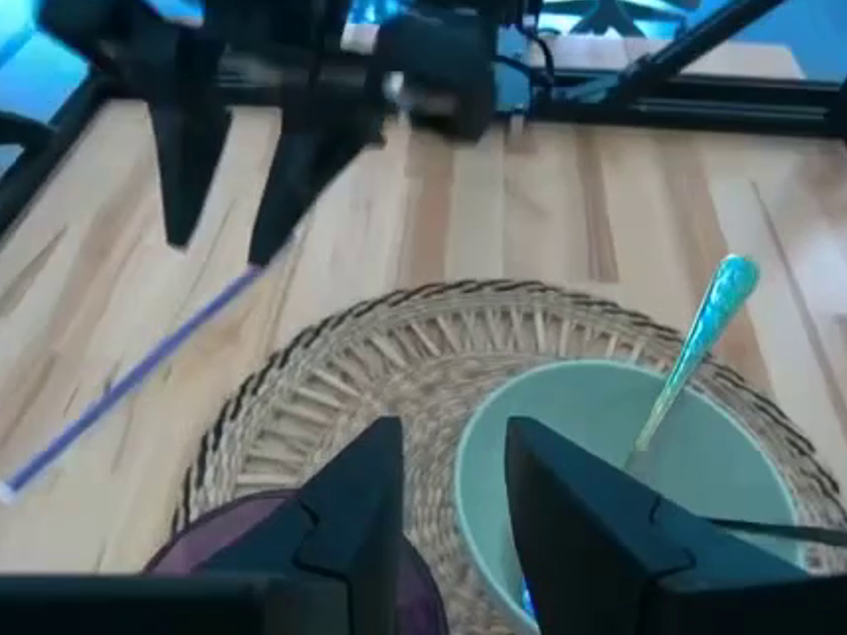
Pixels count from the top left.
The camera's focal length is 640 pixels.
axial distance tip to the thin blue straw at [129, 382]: 303 mm
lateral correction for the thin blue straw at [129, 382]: Left
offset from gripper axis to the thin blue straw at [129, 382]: Left: 196 mm, then down: 121 mm
